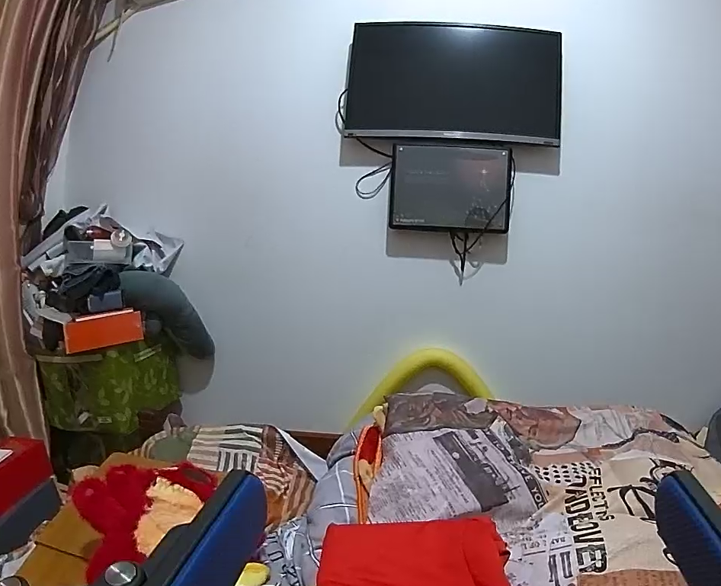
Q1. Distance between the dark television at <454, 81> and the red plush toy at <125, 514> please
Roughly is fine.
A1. 148 cm

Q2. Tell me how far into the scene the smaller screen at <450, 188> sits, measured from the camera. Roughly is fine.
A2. 147 cm

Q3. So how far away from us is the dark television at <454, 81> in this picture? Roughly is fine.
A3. 144 cm

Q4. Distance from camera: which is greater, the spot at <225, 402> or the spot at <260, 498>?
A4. the spot at <225, 402>

